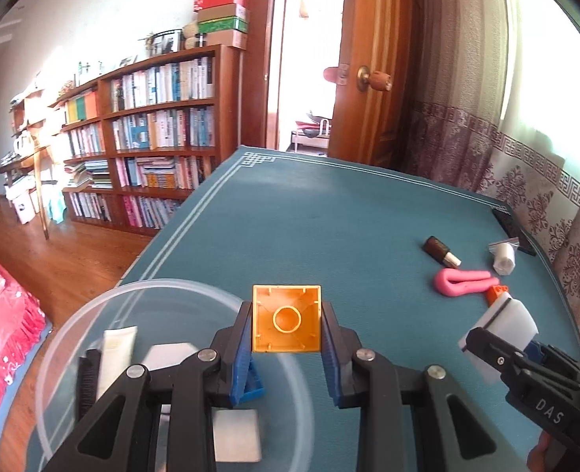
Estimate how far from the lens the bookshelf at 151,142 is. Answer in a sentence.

I'd say 110.4 cm.

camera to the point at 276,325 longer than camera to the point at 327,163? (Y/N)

N.

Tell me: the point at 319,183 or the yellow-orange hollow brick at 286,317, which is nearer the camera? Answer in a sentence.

The yellow-orange hollow brick at 286,317 is in front.

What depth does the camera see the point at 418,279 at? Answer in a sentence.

Its depth is about 26.4 cm.

